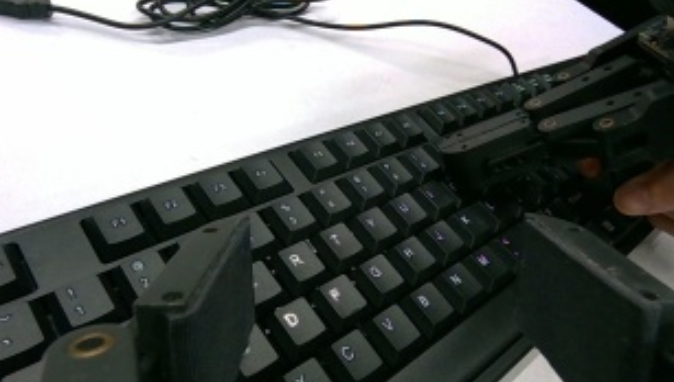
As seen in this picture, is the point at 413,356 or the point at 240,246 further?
the point at 413,356

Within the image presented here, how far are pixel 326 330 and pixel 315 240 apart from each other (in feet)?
0.123

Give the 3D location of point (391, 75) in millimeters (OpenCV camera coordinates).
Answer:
(36, -75, 316)

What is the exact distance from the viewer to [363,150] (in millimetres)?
219

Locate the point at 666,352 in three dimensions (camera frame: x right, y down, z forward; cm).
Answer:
(4.7, 2.3, 6.5)

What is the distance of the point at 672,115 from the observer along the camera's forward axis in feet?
0.567

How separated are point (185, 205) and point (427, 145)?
4.77 inches

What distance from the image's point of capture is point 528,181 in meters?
0.240

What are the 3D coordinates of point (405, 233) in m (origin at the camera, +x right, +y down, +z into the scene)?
(0.028, 0.018, 0.197)

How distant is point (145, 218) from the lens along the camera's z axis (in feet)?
0.554

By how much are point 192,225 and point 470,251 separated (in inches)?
4.53

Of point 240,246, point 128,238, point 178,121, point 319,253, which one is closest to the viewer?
point 240,246

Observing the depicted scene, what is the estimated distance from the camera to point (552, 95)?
8.74 inches

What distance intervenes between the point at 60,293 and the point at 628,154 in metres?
0.202

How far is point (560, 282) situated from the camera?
83 mm

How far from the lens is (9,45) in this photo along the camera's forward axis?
0.239 meters

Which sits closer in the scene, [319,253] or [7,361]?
[7,361]

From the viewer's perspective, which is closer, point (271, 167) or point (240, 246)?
point (240, 246)

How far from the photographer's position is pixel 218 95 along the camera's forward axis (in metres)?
0.255

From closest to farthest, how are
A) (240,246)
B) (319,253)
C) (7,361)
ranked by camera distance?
(240,246)
(7,361)
(319,253)

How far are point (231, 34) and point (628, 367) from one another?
282 millimetres

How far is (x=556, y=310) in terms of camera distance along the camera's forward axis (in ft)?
0.277

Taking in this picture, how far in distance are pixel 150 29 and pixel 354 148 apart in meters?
0.148
